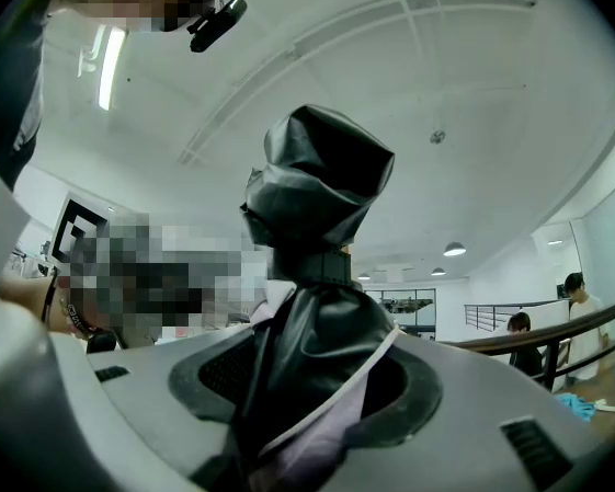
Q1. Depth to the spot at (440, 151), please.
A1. 2.059 m.

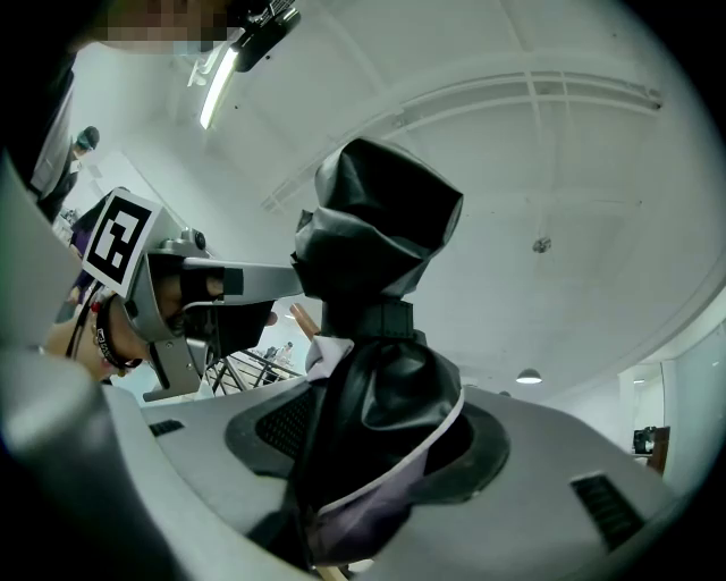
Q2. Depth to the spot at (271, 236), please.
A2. 3.335 m.

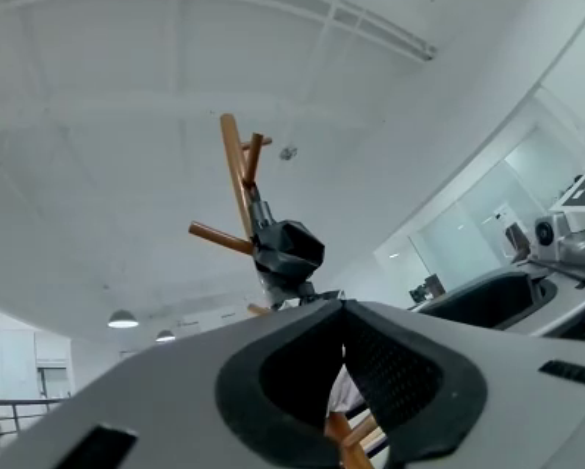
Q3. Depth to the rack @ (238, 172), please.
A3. 0.371 m.

